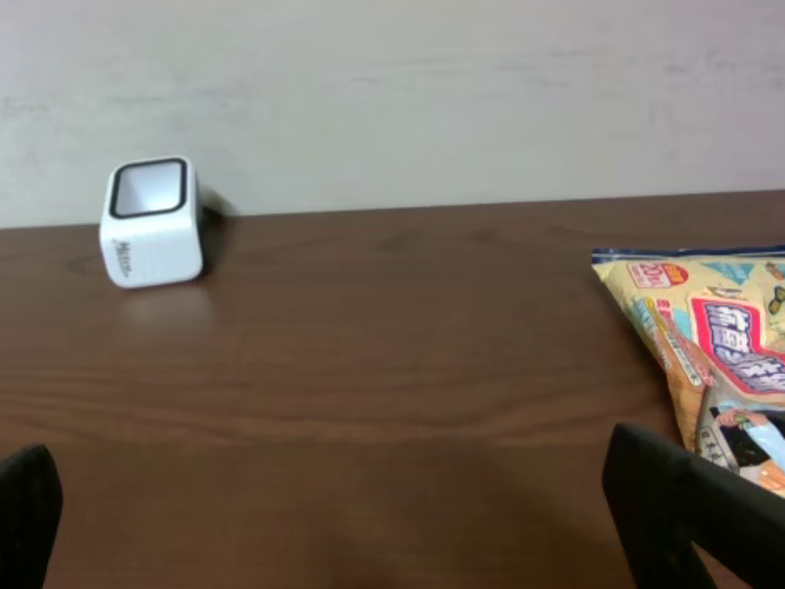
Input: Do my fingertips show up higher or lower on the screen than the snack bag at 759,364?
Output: The fingertips are lower in the shot.
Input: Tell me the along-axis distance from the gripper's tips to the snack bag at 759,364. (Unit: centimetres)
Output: Close to 19.6 cm.
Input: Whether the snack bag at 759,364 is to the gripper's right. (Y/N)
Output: Y
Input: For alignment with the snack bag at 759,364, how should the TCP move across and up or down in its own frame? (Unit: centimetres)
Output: The gripper should go 25.6 cm right and 10.0 cm down.
